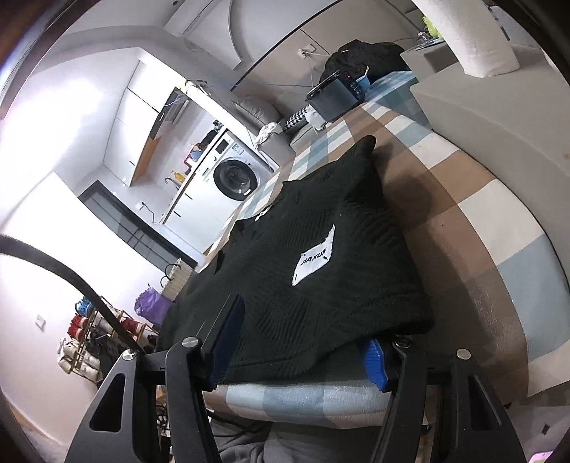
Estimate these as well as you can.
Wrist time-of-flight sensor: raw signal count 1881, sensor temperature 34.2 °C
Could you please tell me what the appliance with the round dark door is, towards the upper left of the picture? It is a white front-loading washing machine.
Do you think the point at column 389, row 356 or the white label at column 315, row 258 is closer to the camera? the point at column 389, row 356
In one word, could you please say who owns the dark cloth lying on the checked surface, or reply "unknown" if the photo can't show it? Unknown
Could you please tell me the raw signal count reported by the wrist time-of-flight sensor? 1881 raw counts
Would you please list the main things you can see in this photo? I can see dark fabric with a white patch, a checked covered surface, a white appliance with a round door, white cupboards, a purple item, a white roll and black gripper fingers.
